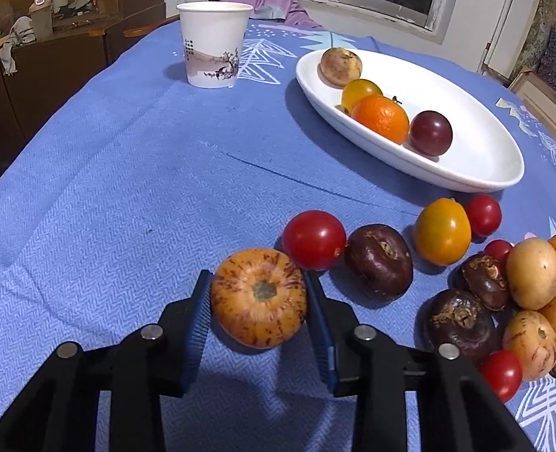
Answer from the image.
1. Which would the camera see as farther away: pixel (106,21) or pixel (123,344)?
pixel (106,21)
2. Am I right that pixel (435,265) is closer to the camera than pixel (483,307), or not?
no
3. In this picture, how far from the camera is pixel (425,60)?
18 in
